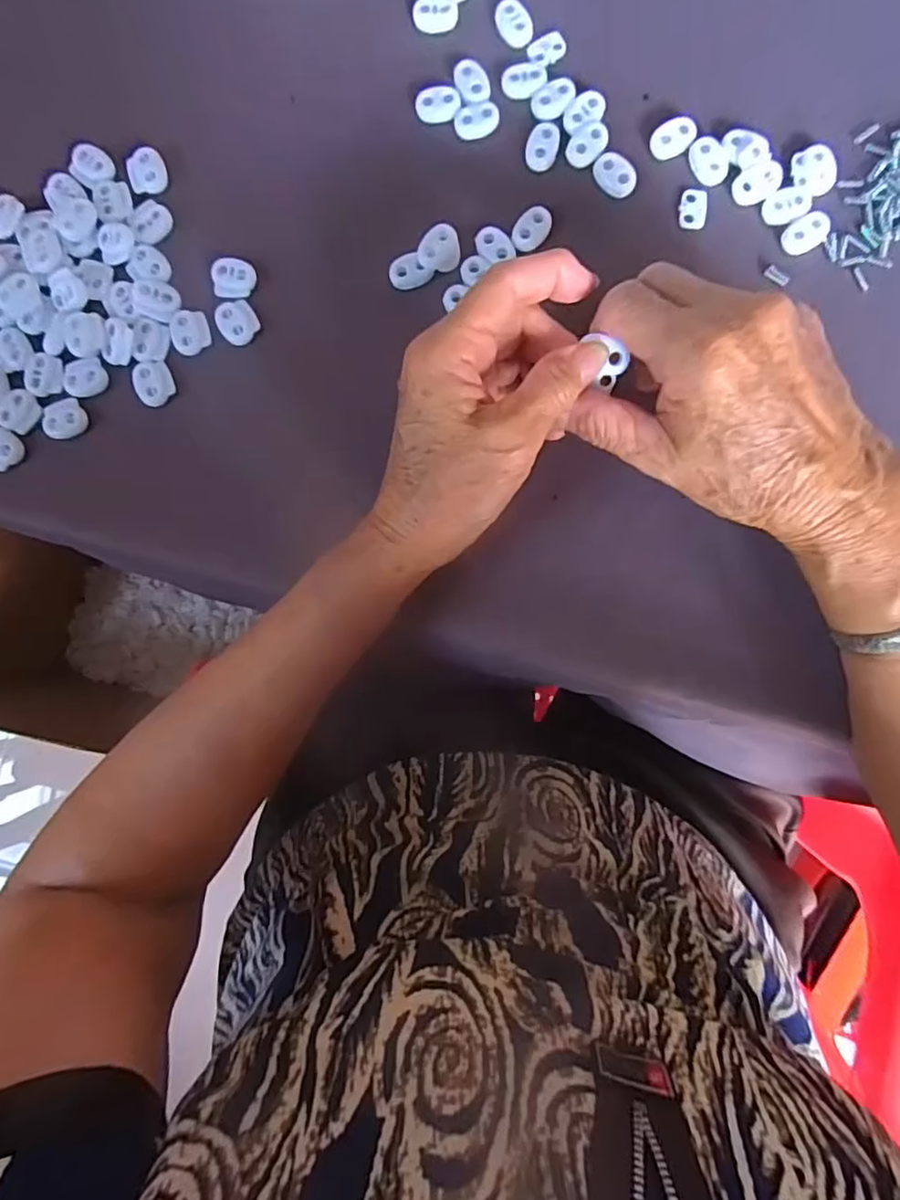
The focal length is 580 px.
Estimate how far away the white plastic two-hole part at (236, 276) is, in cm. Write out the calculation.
Opposite edges: (211, 278), (257, 278)
Physical size ≈ 2.4 cm
Size in pixels = 257 − 211 = 46 px
Distance from the camera = focal length × physical size / size in pixels = 580 × 2.4 / 46 = 30.3 cm
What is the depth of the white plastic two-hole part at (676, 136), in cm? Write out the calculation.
Opposite edges: (649, 138), (696, 138)
Physical size ≈ 2.3 cm
Size in pixels = 696 − 649 = 47 px
Distance from the camera = focal length × physical size / size in pixels = 580 × 2.3 / 47 = 28.4 cm
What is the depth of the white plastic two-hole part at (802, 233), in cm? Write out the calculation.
Opposite edges: (781, 248), (829, 219)
Physical size ≈ 2.7 cm
Size in pixels = √((829 − 781)² + (248 − 219)²) = 56 px
Distance from the camera = focal length × physical size / size in pixels = 580 × 2.7 / 56 = 28.0 cm
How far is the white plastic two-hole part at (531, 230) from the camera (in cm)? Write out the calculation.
Opposite edges: (550, 212), (515, 248)
Physical size ≈ 2.5 cm
Size in pixels = √((550 − 515)² + (248 − 212)²) = 50 px
Distance from the camera = focal length × physical size / size in pixels = 580 × 2.5 / 50 = 29.0 cm
